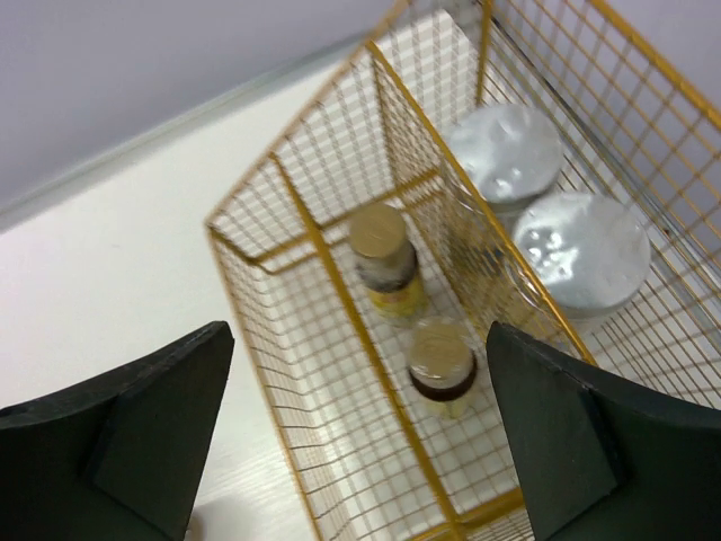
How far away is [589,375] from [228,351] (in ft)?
0.356

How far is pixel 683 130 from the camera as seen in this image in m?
0.344

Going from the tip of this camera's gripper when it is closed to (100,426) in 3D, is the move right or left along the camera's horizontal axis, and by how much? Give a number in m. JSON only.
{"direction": "left", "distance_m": 0.046}

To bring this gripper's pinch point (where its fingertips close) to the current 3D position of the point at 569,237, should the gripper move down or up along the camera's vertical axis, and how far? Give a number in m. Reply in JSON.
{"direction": "up", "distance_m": 0.034}

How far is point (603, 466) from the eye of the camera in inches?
3.02

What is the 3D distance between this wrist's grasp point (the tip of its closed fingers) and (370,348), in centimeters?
9.6

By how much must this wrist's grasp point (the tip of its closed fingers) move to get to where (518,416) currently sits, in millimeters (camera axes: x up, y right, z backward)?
(-19, 44, 29)

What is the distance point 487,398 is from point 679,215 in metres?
0.245

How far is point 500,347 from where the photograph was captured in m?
0.135

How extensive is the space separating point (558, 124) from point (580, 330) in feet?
1.004

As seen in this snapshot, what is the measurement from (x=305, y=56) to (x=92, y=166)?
0.285 m

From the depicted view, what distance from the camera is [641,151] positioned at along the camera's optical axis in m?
0.395

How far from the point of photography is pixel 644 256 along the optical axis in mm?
181

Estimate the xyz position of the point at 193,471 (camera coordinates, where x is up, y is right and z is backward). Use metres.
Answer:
(-0.054, -0.044, -0.118)

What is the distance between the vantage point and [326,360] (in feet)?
1.255

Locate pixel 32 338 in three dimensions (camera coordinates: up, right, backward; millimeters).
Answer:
(-72, -335, -452)

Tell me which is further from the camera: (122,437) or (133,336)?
(133,336)

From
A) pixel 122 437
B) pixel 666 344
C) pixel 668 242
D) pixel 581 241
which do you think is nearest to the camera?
pixel 122 437

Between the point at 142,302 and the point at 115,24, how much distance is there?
0.864ft

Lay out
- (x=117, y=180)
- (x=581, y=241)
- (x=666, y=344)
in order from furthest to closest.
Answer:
1. (x=117, y=180)
2. (x=666, y=344)
3. (x=581, y=241)

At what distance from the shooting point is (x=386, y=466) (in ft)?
1.128

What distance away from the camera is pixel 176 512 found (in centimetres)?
10.8

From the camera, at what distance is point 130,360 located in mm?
422

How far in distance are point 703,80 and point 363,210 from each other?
28.1 centimetres

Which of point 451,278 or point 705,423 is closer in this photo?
point 705,423

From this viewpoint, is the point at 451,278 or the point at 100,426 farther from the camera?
the point at 451,278

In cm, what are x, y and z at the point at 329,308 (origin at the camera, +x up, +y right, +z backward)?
(-3.5, -2.4, -39.8)
